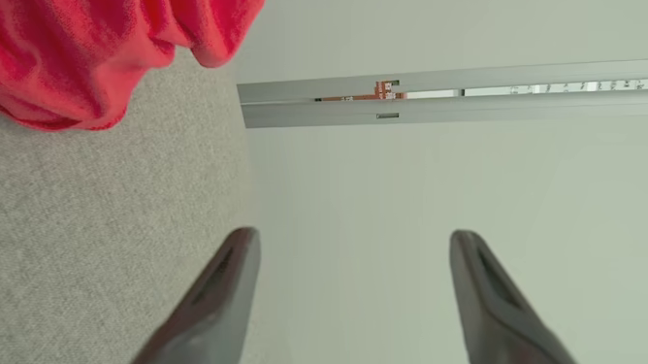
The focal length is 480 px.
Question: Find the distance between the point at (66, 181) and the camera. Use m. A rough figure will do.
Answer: 0.19 m

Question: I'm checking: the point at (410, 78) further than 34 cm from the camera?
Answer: yes

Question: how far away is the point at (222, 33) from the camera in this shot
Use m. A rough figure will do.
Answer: 0.20 m

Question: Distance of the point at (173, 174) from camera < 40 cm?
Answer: yes

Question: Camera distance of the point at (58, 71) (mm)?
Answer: 147 mm

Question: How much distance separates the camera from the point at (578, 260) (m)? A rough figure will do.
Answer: 0.83 m

